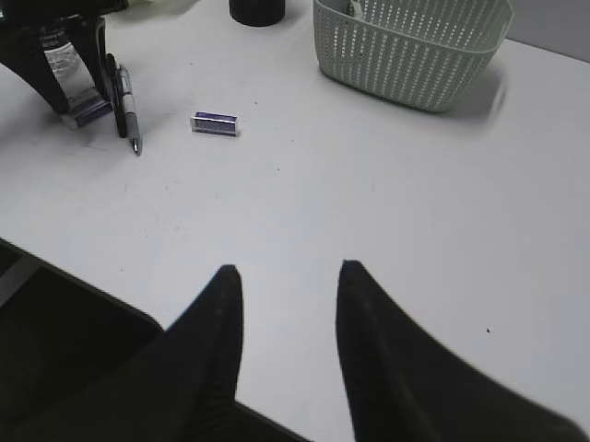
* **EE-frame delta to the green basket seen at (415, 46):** right: 12.8 cm / up: 3.0 cm / forward: 36.7 cm
